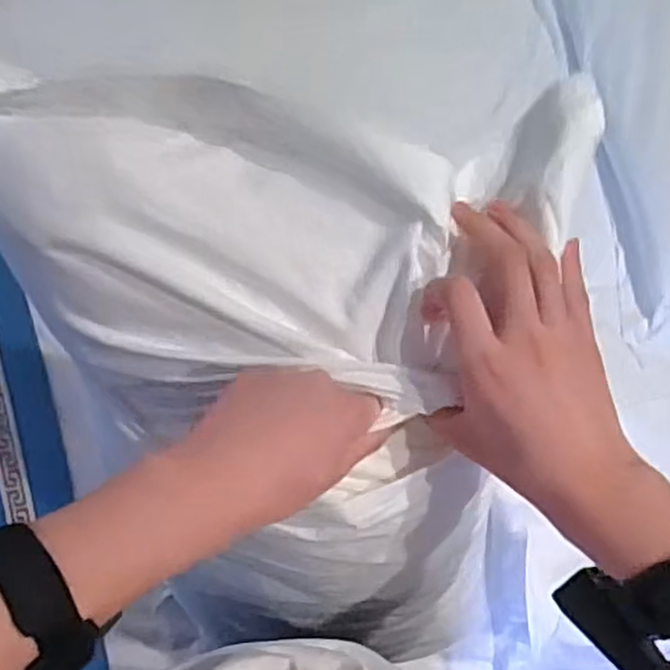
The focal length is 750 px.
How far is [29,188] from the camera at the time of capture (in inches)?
16.93

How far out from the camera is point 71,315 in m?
0.456

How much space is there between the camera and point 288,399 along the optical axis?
1.287 feet

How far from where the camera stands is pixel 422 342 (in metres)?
0.433

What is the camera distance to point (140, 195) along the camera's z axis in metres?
0.433

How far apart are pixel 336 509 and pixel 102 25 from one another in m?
0.904

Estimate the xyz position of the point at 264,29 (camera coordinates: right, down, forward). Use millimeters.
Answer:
(-91, -410, 1206)

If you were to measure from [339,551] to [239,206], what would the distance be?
217 millimetres

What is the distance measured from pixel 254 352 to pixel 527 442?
162 mm

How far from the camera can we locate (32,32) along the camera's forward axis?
1.088 m

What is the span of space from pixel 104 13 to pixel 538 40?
58.7 cm

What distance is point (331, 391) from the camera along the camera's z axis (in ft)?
1.326

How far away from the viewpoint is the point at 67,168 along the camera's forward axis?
428 mm

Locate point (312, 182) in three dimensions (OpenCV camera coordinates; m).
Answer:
(-0.009, -0.072, 0.419)

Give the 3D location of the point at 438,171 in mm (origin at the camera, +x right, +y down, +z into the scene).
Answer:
(56, -78, 414)

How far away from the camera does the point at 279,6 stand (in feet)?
3.992

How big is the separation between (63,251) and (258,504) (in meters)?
0.177
